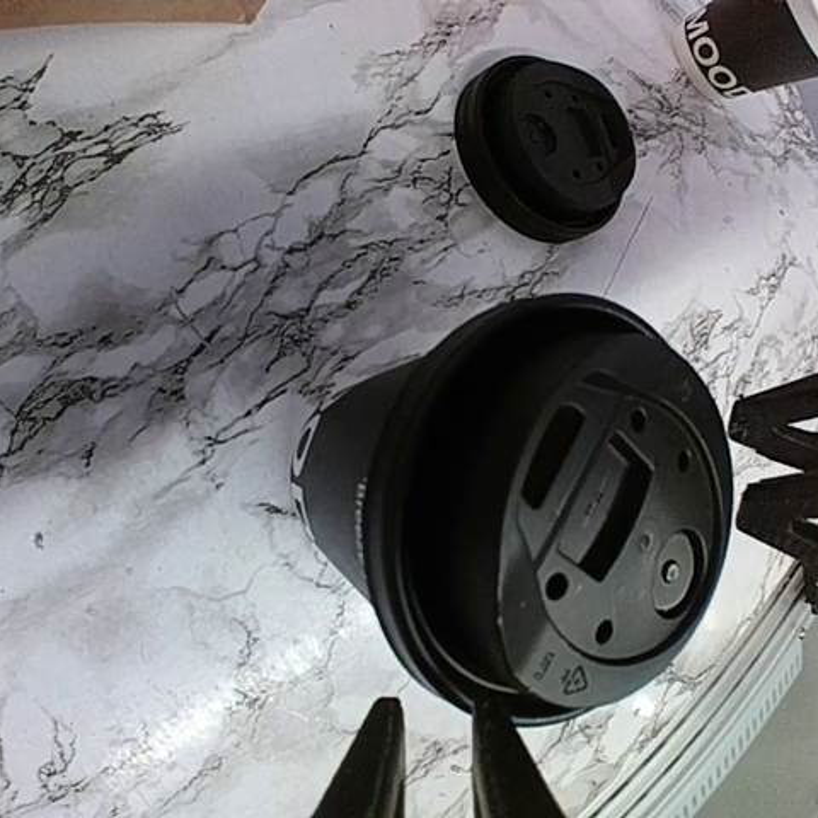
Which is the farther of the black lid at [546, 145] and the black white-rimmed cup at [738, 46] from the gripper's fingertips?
the black white-rimmed cup
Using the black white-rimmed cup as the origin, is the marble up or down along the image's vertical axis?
down
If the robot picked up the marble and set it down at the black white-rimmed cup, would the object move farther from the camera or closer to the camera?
farther
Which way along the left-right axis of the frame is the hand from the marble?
right
